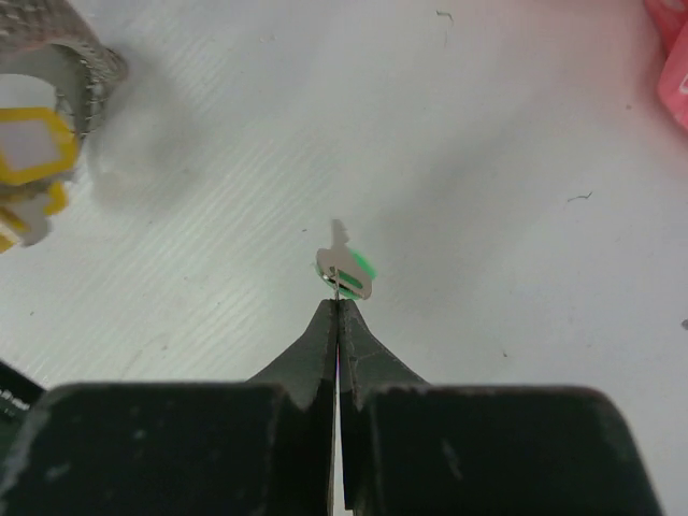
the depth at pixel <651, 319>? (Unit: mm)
295 mm
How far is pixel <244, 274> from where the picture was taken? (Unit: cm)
24.1 cm
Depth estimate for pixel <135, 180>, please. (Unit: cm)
21.9 cm
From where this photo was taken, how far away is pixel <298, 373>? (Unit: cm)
8.3 cm
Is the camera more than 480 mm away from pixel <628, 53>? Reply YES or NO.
NO
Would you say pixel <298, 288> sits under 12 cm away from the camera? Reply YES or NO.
NO
